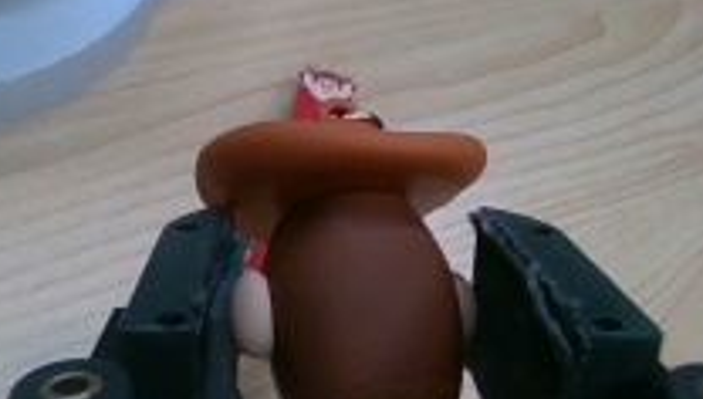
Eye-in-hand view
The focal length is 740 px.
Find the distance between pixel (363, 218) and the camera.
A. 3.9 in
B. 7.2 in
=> A
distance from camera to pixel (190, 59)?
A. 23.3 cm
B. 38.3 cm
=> A
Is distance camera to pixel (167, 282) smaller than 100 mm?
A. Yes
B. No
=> A
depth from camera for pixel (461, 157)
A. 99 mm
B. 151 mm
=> A
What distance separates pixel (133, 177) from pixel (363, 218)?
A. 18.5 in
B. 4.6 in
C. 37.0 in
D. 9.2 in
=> B
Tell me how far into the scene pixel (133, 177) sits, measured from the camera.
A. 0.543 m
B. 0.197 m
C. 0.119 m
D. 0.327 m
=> B
